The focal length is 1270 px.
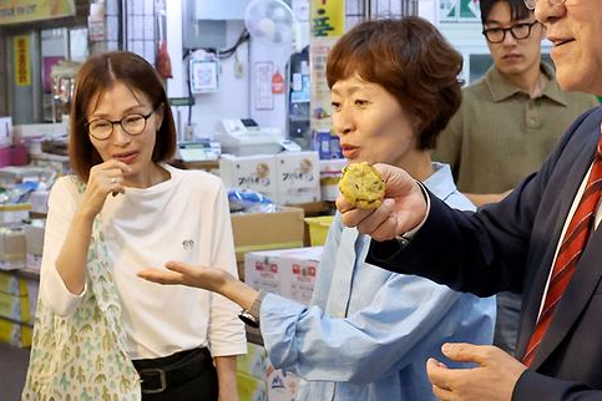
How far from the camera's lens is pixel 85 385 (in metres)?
2.98

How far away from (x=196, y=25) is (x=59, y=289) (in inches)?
570

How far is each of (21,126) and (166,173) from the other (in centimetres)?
1142

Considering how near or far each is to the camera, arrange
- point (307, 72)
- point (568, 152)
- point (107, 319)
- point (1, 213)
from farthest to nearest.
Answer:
point (307, 72), point (1, 213), point (107, 319), point (568, 152)

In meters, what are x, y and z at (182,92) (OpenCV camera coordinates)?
(-1.25, -1.13, 13.37)

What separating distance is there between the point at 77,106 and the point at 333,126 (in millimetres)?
888

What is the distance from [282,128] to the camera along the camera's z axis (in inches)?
657

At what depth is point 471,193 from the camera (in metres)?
4.66

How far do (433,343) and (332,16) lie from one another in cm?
763

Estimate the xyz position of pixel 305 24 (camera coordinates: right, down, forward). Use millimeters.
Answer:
(51, -2351, 17220)

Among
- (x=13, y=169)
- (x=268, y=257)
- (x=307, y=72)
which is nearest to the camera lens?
(x=268, y=257)

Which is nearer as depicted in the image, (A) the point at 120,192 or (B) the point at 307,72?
(A) the point at 120,192

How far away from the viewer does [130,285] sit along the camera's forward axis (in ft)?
10.2

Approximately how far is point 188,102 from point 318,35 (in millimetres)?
3866

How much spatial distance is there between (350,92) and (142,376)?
3.10 feet

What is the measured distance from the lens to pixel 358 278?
254cm

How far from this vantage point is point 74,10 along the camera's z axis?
12.5 metres

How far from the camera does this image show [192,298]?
3.17 meters

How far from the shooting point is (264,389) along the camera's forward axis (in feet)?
20.9

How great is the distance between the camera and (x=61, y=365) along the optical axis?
9.95 feet

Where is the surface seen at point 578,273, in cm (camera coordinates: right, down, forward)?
(38, 10, 182)

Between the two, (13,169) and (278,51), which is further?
(278,51)

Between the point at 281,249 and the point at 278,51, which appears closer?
the point at 281,249
